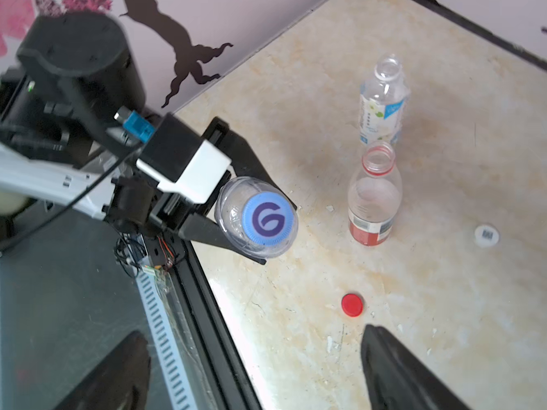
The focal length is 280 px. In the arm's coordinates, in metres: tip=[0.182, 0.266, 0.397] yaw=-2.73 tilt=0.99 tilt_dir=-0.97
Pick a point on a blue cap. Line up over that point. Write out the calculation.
Blue cap: at (267, 219)
Spot straight below the gripper: (323, 347)
Gap right in the image ≈ -0.007 m
Gap up in the image ≈ 0.060 m
Image right, in the arm's axes = (cos(yaw), sin(yaw)) = (cos(-2.73), sin(-2.73)) = (-0.916, -0.400)
Image up, in the arm's axes = (-sin(yaw), cos(yaw)) = (0.400, -0.916)
Move = gap right × image right + gap up × image up = -0.007 × (-0.916, -0.400) + 0.060 × (0.400, -0.916) = (0.030, -0.052) m
Goal = tip + move = (0.182, 0.266) + (0.030, -0.052) = (0.212, 0.214) m
Distance to move = √(0.030² + (-0.052)²) = 0.060 m
Already lined up (within 0.02 m)? 0.060 ≥ 0.02, so no
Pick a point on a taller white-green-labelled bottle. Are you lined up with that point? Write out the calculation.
Taller white-green-labelled bottle: at (384, 90)
Spot straight below the gripper: (323, 347)
Gap right in the image ≈ 0.116 m
Gap up in the image ≈ 0.273 m
Image right, in the arm's axes = (cos(yaw), sin(yaw)) = (cos(-2.73), sin(-2.73)) = (-0.916, -0.400)
Image up, in the arm's axes = (-sin(yaw), cos(yaw)) = (0.400, -0.916)
Move = gap right × image right + gap up × image up = 0.116 × (-0.916, -0.400) + 0.273 × (0.400, -0.916) = (0.003, -0.296) m
Goal = tip + move = (0.182, 0.266) + (0.003, -0.296) = (0.185, -0.030) m
Distance to move = √(0.003² + (-0.296)²) = 0.296 m
Lined up (within 0.02 m)? 0.296 ≥ 0.02, so no
